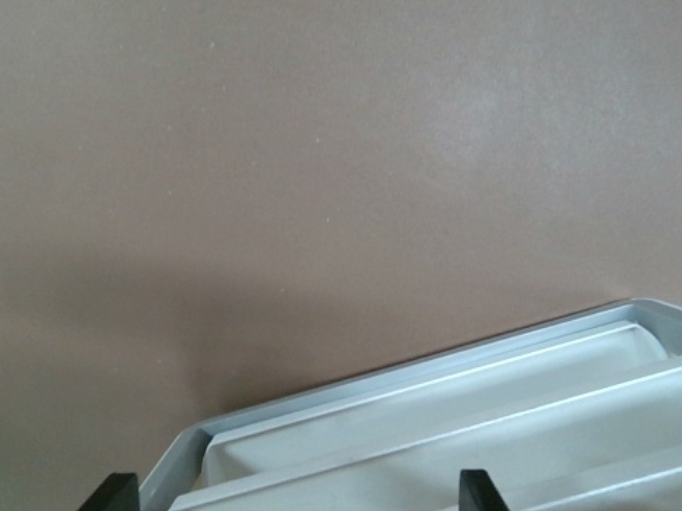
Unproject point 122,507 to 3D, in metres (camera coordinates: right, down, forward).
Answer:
(-0.056, 0.065, 0.135)

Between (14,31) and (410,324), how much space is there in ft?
0.932

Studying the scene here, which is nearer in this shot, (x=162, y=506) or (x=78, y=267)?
(x=162, y=506)

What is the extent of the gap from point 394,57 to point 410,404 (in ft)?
0.630

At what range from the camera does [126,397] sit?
1.104 ft

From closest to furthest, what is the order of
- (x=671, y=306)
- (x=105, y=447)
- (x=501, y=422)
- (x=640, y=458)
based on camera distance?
(x=640, y=458), (x=501, y=422), (x=671, y=306), (x=105, y=447)

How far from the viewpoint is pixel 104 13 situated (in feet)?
1.008

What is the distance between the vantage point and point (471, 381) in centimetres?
29.9

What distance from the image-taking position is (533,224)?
31.2cm

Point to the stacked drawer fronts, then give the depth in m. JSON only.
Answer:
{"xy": [471, 440], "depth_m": 0.227}

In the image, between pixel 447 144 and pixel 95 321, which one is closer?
pixel 447 144

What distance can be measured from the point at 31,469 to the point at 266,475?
206mm

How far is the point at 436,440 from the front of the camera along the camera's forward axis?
0.228m

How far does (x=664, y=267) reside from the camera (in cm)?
31.1

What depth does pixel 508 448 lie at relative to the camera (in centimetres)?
22.4

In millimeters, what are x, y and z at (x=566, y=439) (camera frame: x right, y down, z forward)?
(94, 77, 222)

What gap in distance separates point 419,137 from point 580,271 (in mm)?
121

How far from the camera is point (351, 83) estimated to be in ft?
1.006
